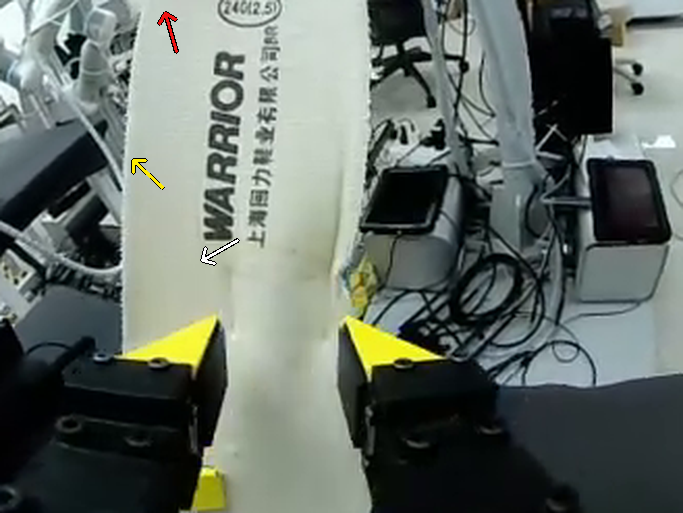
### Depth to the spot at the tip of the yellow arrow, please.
about 4.4 inches

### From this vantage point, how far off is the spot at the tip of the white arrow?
about 4.6 inches

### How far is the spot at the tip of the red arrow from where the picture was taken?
about 4.1 inches

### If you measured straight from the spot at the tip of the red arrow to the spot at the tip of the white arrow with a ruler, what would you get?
about 2.8 inches

